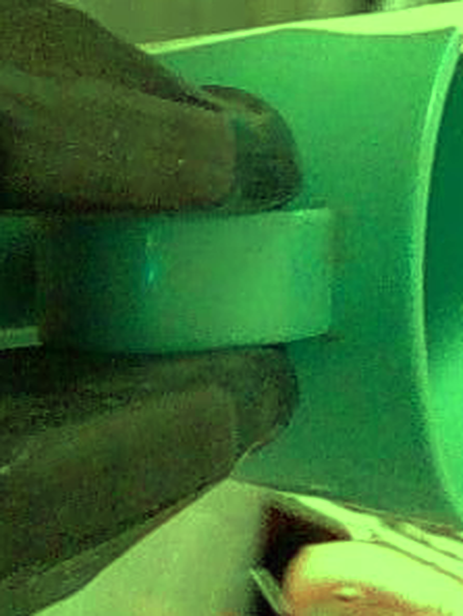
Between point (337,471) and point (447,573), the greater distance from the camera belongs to point (447,573).
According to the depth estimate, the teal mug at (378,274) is 9.1cm from the camera.
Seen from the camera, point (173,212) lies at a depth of 7.1cm.
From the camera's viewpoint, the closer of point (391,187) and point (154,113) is point (154,113).
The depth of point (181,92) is 7.0cm.
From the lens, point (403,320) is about 9.0cm away.
